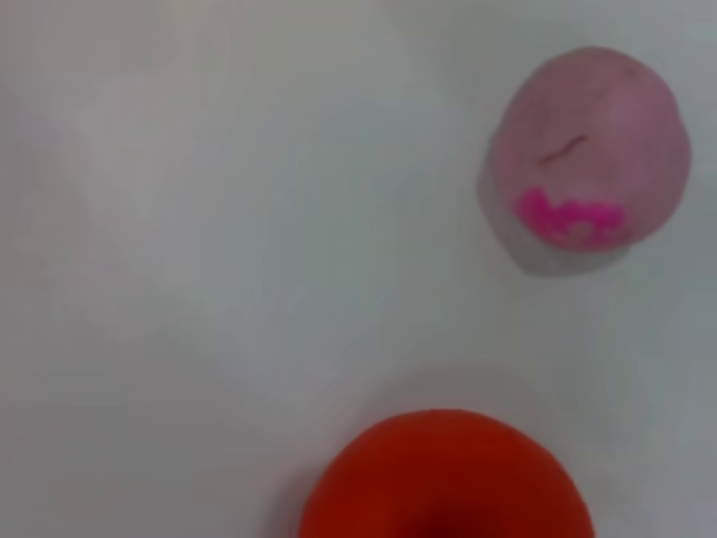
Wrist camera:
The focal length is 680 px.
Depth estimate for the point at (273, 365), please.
around 8.5 inches
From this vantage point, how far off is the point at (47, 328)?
around 8.0 inches
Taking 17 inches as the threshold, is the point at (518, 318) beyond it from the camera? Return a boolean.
false
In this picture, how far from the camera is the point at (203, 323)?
around 8.4 inches
